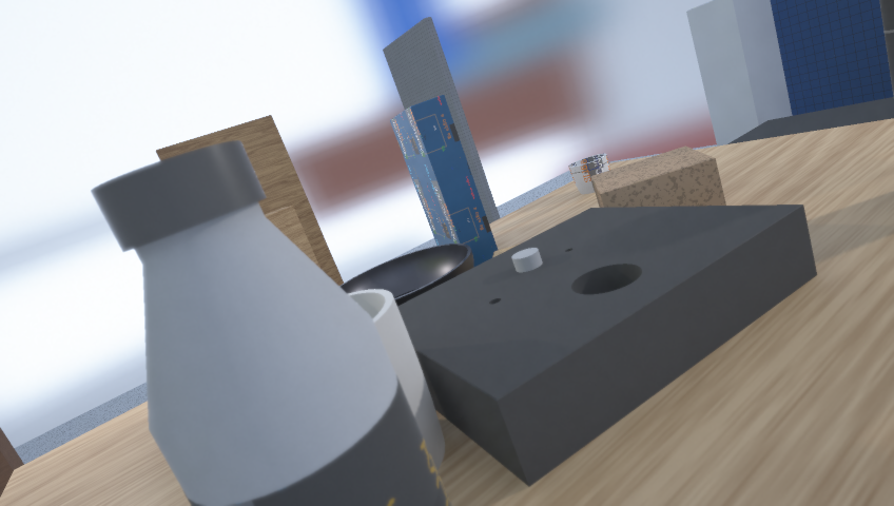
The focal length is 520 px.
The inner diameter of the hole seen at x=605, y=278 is 37 mm.
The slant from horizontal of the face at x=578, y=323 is 0 degrees.
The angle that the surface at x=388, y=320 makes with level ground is 90 degrees.
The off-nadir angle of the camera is 77 degrees.
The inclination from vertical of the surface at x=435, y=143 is 0 degrees.
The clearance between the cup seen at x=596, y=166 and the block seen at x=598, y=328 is 237 mm.
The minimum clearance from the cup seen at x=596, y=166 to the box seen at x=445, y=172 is 169 mm.
